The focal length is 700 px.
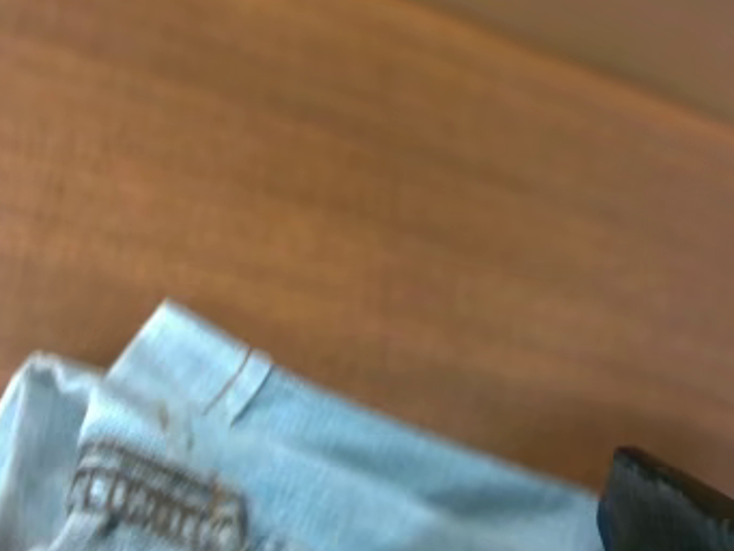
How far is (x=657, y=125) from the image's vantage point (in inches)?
14.29

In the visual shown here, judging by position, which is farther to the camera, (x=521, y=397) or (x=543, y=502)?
(x=521, y=397)

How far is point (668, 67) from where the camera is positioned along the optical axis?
0.357m

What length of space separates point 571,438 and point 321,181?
124 millimetres

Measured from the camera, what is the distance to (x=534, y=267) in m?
0.282

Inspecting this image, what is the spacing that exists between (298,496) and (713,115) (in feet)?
1.042

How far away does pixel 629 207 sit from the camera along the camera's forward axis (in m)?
0.324

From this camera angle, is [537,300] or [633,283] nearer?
[537,300]

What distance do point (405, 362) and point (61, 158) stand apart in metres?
0.132

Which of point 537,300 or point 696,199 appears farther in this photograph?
point 696,199

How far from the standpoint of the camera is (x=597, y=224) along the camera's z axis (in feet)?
1.015

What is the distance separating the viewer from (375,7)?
0.316m

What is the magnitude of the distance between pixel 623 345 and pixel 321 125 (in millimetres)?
143

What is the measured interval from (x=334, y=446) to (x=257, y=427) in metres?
0.022

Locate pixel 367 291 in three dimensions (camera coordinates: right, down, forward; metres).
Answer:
(-0.001, 0.005, 0.244)

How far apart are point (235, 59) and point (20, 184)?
10.1cm

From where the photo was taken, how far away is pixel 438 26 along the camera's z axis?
0.328 metres

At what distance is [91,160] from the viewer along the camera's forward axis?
220 millimetres

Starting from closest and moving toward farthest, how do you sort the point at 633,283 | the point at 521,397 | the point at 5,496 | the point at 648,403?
1. the point at 5,496
2. the point at 521,397
3. the point at 648,403
4. the point at 633,283

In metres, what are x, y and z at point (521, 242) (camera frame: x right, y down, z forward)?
(0.060, -0.014, 0.286)

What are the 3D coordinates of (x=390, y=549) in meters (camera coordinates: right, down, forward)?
(0.005, 0.070, 0.186)

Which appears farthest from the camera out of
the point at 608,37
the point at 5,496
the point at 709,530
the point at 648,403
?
the point at 608,37

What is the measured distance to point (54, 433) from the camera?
162mm
